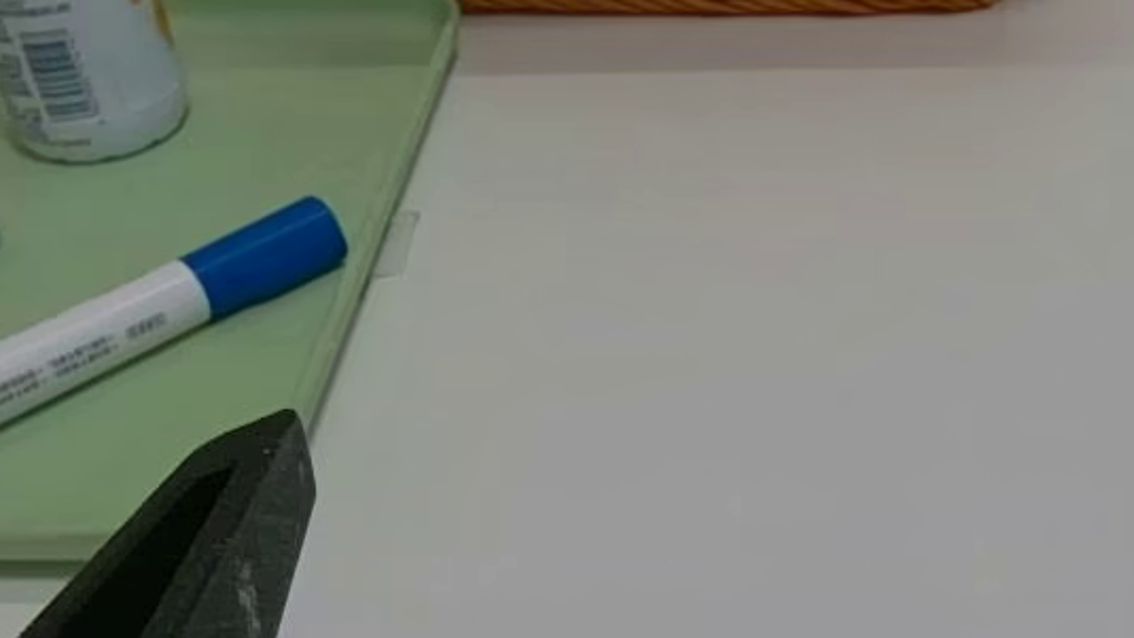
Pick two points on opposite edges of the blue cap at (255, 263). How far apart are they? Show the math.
Physical size ~ 3.5 cm
Endpoints: (204, 290), (337, 223)
Size in pixels = sqrt((337 - 204)**2 + (290 - 223)**2) = 149 px
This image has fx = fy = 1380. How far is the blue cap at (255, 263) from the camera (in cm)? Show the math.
Depth = focal length * physical size / size in pixels = 1380 * 3.5 / 149 = 32.4 cm
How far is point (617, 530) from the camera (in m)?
0.272
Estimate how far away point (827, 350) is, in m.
0.315
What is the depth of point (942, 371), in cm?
30.7
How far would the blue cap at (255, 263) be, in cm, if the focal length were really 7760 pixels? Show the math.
Depth = focal length * physical size / size in pixels = 7760 * 3.5 / 149 = 182.3 cm
